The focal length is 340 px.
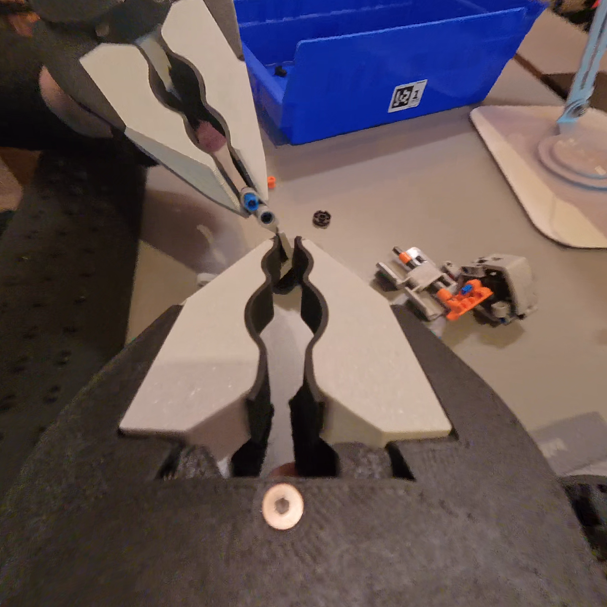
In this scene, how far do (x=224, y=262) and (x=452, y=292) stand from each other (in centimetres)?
17.5

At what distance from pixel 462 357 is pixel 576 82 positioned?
338mm

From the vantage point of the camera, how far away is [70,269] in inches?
9.08

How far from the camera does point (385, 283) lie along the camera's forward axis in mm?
266

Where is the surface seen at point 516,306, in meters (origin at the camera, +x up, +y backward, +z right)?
(0.000, -0.228, 0.136)

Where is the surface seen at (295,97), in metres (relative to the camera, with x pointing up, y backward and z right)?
(0.193, -0.299, -0.008)

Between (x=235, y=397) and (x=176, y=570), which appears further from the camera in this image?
(x=235, y=397)

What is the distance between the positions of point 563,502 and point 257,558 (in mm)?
49

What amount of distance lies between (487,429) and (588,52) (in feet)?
1.443

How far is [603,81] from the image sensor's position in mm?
460

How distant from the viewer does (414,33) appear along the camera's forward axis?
0.289m

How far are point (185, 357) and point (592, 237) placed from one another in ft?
1.166

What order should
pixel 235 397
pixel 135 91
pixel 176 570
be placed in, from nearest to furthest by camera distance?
pixel 176 570, pixel 235 397, pixel 135 91

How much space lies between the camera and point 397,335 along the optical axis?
87mm

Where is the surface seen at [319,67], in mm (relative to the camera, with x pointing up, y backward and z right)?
(209, -281, 13)

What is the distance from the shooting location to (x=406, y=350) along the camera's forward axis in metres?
0.083

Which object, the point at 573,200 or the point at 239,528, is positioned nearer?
the point at 239,528

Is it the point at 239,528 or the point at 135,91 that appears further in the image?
the point at 135,91

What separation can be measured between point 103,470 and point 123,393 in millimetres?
15

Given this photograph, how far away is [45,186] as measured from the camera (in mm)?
272

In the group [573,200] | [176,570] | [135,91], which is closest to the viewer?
[176,570]

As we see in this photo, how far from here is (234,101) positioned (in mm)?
141

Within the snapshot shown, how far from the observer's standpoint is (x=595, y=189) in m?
0.332
